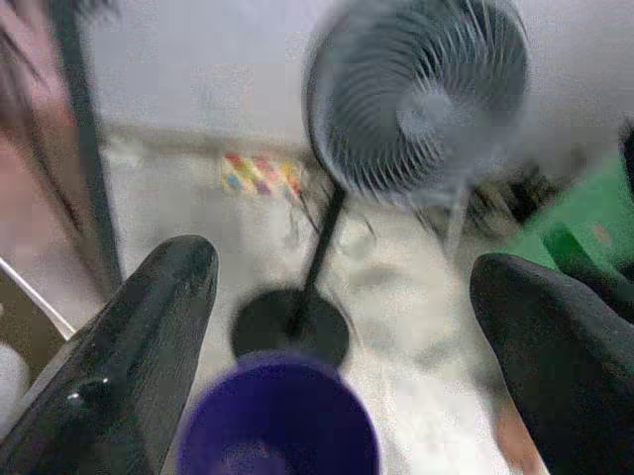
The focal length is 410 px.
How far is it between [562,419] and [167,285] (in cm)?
7.4

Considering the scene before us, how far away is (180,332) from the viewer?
0.248ft

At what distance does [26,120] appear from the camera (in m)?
0.83

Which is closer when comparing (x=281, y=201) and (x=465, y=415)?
(x=465, y=415)

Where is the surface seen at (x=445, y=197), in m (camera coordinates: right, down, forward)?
(0.164, -0.053, 0.520)

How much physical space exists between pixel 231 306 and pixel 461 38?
2.509 feet

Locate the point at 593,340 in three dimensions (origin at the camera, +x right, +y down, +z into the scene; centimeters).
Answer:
(4.4, 1.6, 6.4)

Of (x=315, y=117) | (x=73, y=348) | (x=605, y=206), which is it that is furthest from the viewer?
(x=605, y=206)

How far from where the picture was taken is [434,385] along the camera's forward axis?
38.27 inches

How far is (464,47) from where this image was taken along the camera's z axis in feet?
1.38

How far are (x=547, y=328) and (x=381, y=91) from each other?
40.1cm

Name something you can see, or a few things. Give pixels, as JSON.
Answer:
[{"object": "bin", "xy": [276, 420]}]

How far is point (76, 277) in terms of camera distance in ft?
3.01

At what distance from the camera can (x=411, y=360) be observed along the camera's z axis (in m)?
1.00

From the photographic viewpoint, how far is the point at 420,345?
104.2cm

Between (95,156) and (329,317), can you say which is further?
(329,317)

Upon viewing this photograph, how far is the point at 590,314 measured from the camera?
2.72 inches

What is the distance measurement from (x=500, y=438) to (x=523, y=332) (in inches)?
39.88
